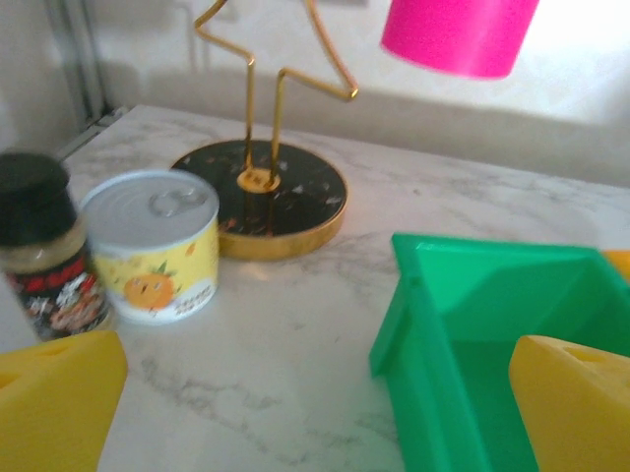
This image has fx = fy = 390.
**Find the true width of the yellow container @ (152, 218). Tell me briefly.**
I'd say 6.4cm.

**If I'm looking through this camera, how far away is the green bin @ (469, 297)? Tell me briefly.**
The depth is 21.3cm.

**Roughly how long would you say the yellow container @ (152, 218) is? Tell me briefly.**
Estimated 9.5cm.

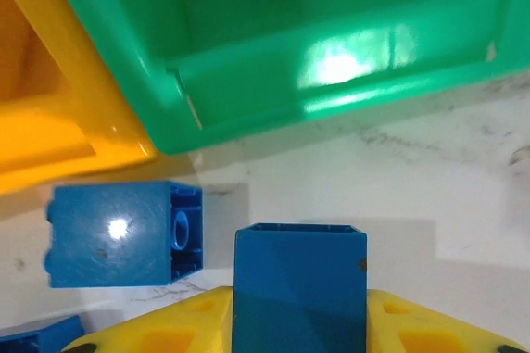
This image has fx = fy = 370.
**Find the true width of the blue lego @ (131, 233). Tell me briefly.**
I'd say 3.1cm.

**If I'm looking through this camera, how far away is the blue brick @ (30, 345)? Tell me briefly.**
The depth is 11.7cm.

